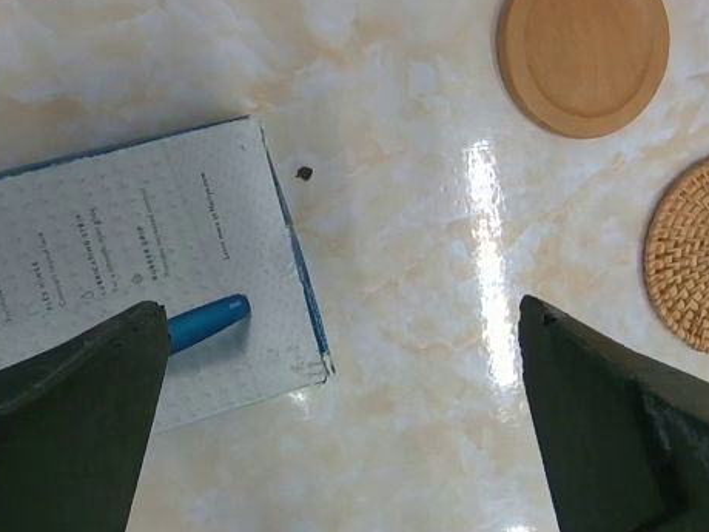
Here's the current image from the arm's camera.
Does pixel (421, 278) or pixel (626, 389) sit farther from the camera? Pixel (421, 278)
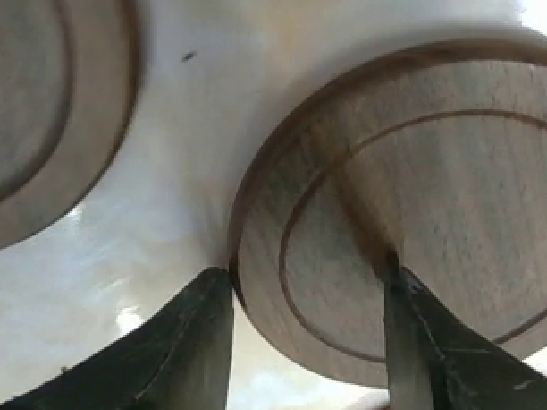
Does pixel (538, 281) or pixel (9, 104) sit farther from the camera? Pixel (538, 281)
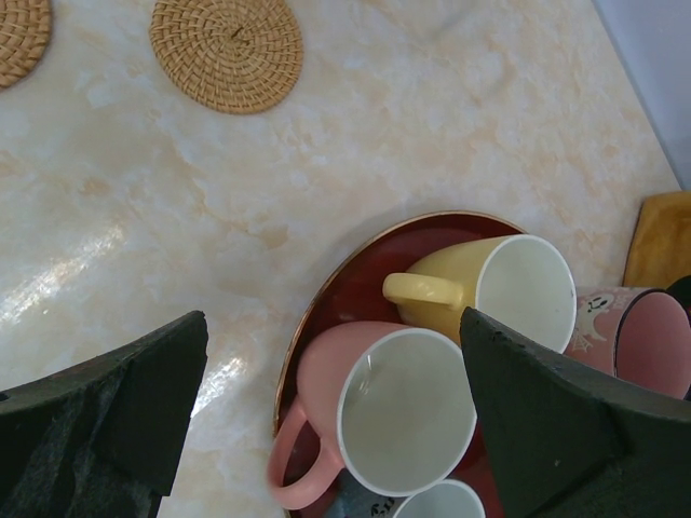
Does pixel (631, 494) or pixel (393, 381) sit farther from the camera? Pixel (393, 381)
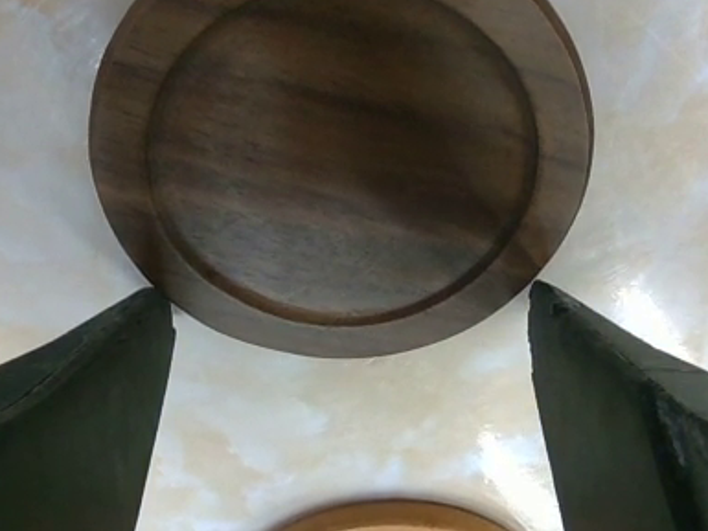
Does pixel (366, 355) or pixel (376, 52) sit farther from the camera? Pixel (366, 355)
